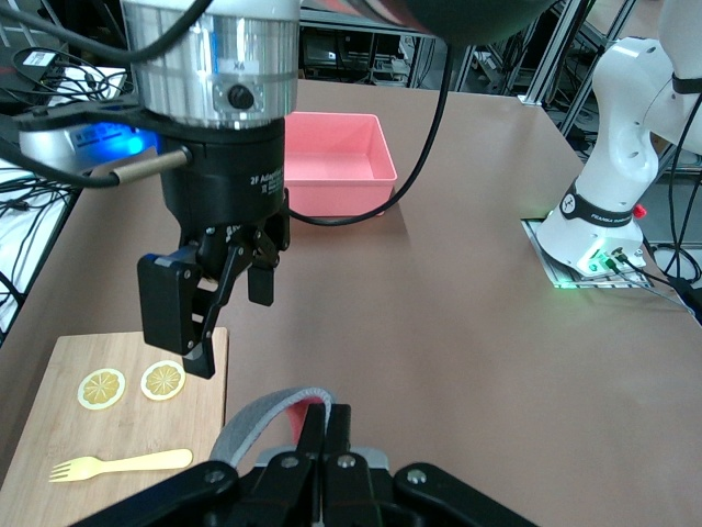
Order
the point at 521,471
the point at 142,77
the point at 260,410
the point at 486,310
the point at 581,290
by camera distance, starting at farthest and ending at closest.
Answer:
the point at 581,290 > the point at 486,310 > the point at 521,471 > the point at 142,77 > the point at 260,410

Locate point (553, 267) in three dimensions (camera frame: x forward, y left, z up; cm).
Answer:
(88.9, -41.8, 0.2)

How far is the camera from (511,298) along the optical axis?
817 mm

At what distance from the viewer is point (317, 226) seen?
886 mm

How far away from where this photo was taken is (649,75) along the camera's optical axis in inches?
25.14

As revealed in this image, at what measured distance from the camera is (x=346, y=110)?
1238 millimetres

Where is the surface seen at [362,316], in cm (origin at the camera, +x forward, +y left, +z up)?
(74.7, -1.4, -8.5)

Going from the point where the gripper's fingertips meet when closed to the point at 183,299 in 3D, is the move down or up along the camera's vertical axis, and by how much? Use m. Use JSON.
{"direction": "up", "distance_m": 0.041}

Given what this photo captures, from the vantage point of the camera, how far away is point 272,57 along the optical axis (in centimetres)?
24.5

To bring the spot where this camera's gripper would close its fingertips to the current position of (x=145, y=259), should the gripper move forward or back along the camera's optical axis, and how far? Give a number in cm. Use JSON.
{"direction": "forward", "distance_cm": 12.3}

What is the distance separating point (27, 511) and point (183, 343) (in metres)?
0.378

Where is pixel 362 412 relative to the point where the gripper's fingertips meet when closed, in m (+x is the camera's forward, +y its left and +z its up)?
(0.465, -0.022, -0.151)

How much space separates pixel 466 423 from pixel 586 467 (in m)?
0.179

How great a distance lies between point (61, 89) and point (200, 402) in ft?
3.135

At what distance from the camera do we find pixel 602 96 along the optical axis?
0.724 metres

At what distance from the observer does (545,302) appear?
0.821 meters

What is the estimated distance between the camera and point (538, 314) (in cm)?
79.7

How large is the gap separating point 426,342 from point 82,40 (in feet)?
2.040

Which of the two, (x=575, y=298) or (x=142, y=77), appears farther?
(x=575, y=298)

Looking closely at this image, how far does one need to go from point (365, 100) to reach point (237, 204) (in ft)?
3.624

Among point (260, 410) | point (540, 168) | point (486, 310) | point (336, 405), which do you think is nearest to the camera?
point (336, 405)

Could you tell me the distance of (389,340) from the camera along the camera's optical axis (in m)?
0.720

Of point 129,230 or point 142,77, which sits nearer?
point 142,77

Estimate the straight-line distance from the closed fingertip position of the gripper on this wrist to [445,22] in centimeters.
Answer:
18.7

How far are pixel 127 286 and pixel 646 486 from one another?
86.4 centimetres

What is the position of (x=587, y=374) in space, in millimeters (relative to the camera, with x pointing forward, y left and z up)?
(720, -397, -182)

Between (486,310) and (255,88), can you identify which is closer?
(255,88)
